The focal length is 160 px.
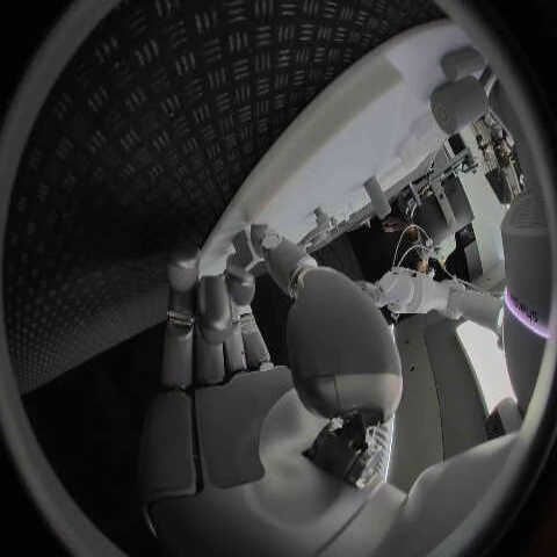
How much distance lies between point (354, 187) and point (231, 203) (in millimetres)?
126

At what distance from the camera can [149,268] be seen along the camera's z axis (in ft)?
0.320

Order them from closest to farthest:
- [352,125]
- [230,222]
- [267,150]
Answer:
[352,125]
[267,150]
[230,222]

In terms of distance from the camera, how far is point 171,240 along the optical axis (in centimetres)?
9.2

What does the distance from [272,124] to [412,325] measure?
3085 millimetres

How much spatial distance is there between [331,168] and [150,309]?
0.221m

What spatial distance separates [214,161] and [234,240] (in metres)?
0.070

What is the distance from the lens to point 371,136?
0.227 feet

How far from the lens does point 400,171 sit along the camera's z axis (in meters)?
0.193

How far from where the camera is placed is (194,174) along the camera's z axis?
0.063 m

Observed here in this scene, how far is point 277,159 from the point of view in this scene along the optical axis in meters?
0.073

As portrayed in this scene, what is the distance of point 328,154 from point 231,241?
0.098 m

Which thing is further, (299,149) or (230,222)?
(230,222)

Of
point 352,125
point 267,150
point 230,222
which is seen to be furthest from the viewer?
point 230,222

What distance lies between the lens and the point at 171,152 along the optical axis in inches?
1.81

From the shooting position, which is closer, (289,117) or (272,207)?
(289,117)

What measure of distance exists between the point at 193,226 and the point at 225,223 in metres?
0.023

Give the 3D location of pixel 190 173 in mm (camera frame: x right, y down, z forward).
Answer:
(-39, -39, 61)

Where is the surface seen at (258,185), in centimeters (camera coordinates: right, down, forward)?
(-0.9, -4.2, 8.2)

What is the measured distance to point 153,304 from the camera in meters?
0.155

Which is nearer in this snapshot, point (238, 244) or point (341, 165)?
point (341, 165)

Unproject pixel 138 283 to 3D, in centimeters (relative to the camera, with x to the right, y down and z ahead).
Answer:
(-11.4, 0.3, 10.2)

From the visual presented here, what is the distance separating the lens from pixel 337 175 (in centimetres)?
9.6
